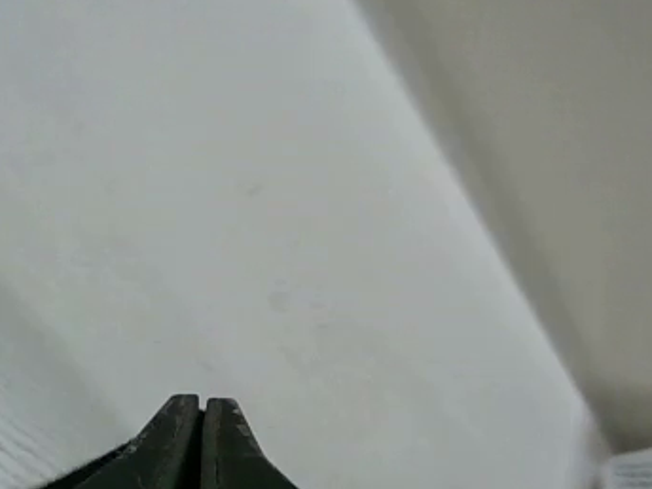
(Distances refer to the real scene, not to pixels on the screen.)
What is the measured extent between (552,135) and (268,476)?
1.738 ft

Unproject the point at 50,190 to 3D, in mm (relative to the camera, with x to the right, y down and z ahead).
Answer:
(-113, -23, 297)

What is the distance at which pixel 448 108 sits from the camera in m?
0.590

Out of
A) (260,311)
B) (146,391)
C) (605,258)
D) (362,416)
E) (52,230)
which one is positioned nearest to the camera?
(52,230)

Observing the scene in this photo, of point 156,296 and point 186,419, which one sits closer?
point 186,419

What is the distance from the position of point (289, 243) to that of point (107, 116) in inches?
5.22

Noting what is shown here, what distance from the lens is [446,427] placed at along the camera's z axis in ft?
1.783

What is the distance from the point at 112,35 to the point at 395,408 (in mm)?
292

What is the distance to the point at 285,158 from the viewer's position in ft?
1.395

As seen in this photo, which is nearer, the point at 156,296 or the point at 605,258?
the point at 156,296

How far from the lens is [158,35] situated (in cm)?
35.9

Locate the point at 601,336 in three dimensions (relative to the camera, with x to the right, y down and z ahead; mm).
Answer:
(261, 90, 739)

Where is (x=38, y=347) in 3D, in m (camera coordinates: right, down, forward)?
(-0.115, 0.041, 0.282)

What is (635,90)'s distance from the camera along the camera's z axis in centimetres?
53.3

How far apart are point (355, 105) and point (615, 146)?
8.11 inches

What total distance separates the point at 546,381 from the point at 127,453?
2.139 feet

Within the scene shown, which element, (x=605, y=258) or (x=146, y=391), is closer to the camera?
(x=146, y=391)

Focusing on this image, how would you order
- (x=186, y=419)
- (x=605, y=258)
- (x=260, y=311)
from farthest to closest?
(x=605, y=258)
(x=260, y=311)
(x=186, y=419)

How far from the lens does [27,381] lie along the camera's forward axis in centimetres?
27.6

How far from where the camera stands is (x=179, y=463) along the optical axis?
0.324 feet

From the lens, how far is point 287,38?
0.440m

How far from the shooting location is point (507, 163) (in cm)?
61.8

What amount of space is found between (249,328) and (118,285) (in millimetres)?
87
